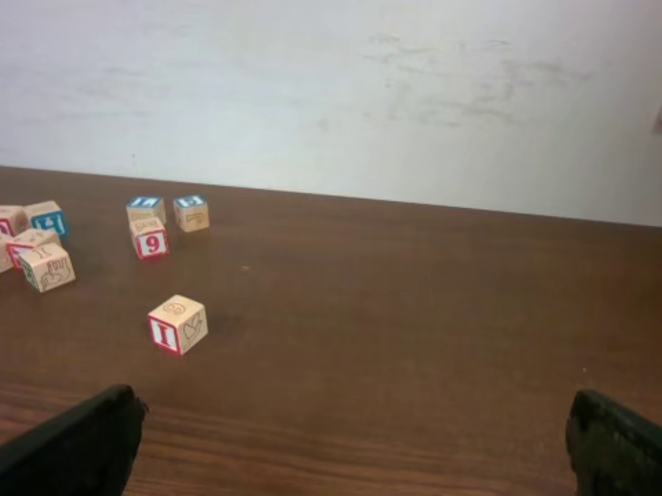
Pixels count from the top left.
From this vantage point, how far off is the point at (290, 197)? In centimeters, please. Number only.

61.8

Tell me the distance from the camera to the point at (642, 214). In centimeters, please. Number only.

58.3

Please report the distance between the lens and the point at (487, 115). In centimeters, please. Number only.

54.7

Give me the range from the camera to the point at (309, 130). In centimeters, please. Number only.

58.8

Work out how far the point at (546, 156) is from the camera's viewpoint. In centimeters, please. Number only.

56.3

What distance separates the point at (320, 189) from the camera? In centimeters, please. Number only.

62.8

